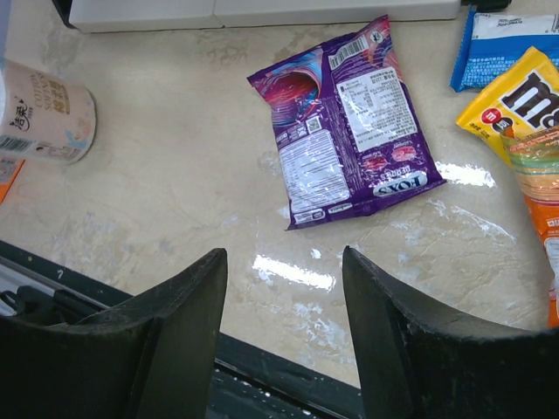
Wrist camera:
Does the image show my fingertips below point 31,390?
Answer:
no
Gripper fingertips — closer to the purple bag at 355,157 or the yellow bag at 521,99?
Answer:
the purple bag
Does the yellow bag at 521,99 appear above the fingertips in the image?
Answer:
yes
